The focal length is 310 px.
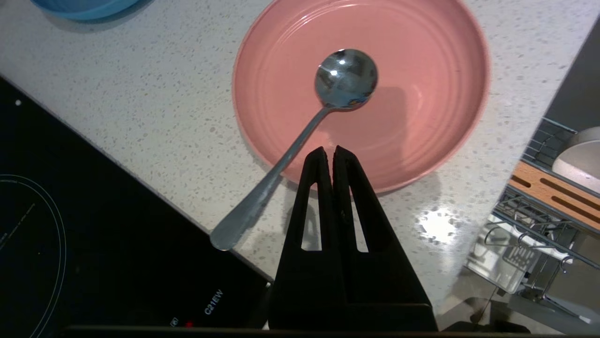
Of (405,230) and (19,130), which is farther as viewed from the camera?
(19,130)

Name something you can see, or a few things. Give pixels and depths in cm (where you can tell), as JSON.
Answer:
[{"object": "pink plate", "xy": [421, 94], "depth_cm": 23.9}, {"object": "black hob", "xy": [71, 235], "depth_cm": 28.6}, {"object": "blue dish", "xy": [85, 7]}, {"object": "grey metal spoon", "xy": [300, 141], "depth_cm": 24.5}]

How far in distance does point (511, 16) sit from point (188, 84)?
28.8cm

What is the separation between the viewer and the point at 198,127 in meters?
0.284

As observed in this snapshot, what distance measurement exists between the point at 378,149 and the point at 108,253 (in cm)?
25.3

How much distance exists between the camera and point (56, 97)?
0.340m

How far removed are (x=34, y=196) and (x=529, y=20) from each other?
48.0 cm

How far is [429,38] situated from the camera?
24.5 cm

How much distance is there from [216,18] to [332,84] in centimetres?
15.8

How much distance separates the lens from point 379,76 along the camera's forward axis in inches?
9.81

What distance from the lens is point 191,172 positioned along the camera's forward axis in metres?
0.275

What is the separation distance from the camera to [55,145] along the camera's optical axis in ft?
1.049

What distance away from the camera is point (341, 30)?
0.262 metres

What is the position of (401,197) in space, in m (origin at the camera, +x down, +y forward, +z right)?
(0.019, 0.231, 0.079)

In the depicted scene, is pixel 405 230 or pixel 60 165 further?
pixel 60 165

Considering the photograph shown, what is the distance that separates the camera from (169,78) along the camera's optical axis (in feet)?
1.004

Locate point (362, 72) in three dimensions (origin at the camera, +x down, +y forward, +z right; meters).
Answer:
(-0.076, 0.232, 0.049)
